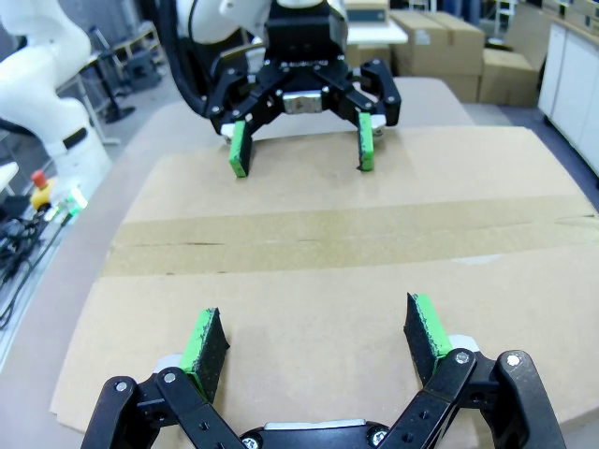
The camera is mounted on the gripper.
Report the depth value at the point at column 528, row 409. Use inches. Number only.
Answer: 2.5
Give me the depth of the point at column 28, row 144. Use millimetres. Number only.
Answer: 2255
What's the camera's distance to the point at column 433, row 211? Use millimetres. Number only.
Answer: 182
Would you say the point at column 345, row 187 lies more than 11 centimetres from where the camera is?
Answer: yes
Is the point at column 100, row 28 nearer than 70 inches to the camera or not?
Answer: no
